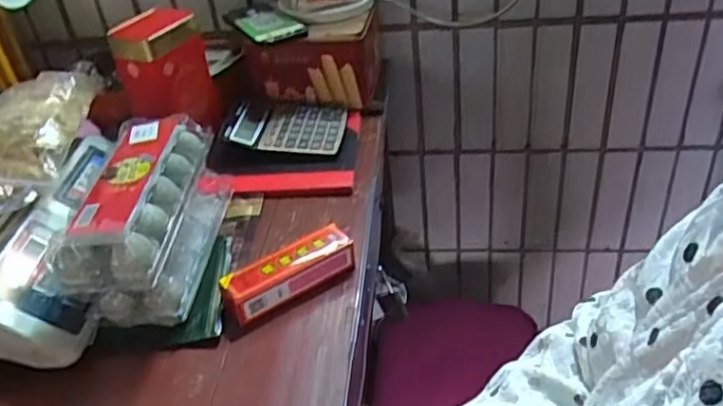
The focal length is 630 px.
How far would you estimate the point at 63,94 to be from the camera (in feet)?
2.206

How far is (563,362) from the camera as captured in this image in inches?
13.26

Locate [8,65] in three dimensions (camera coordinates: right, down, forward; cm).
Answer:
(-49.9, -19.4, 89.0)

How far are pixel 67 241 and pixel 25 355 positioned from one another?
122 mm

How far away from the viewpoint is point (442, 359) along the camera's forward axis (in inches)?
37.49

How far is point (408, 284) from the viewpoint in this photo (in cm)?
101.5

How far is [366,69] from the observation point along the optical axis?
72.5 centimetres

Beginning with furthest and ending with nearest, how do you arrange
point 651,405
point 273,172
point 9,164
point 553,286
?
point 553,286
point 273,172
point 9,164
point 651,405

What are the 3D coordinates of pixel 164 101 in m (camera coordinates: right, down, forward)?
(-0.231, -0.119, 0.738)

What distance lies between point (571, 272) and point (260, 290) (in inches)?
26.64

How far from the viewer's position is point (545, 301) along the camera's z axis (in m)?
1.113

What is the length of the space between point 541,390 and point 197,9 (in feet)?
2.427

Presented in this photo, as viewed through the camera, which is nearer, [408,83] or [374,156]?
[374,156]

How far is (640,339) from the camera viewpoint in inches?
9.62

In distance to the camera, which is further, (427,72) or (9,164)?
(427,72)

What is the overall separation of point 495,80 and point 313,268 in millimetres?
416

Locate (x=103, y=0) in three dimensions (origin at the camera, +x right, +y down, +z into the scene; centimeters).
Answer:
(-36.4, -28.6, 89.2)

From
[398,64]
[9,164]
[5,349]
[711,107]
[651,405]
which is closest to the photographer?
[651,405]

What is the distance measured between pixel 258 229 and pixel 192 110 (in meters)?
0.180

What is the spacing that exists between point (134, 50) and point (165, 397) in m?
0.376

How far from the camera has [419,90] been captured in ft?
2.898

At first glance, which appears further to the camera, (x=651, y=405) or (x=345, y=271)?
(x=345, y=271)

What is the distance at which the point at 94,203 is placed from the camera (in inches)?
22.40
